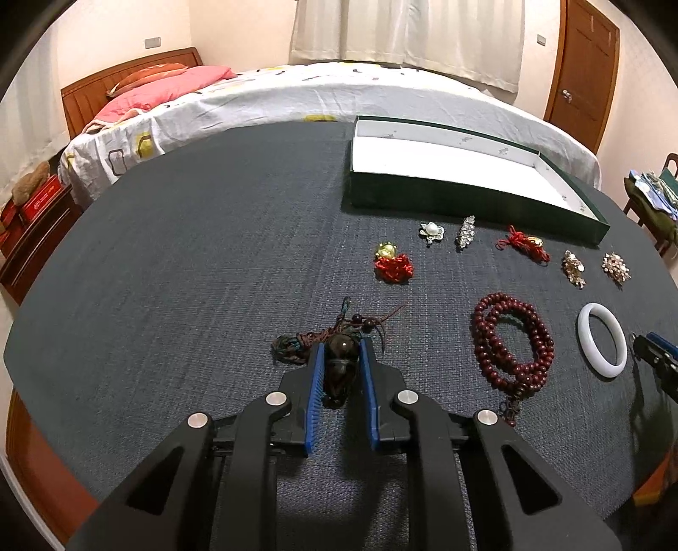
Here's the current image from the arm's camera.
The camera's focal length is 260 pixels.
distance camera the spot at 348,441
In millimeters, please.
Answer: 106
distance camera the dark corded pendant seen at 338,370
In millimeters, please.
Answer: 110
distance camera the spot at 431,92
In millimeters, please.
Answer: 440
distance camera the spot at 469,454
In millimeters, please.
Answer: 55
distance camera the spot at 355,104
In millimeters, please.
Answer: 479
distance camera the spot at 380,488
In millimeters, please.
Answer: 90
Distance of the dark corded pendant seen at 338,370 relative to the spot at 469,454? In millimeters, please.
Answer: 67
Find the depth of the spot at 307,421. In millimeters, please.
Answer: 66
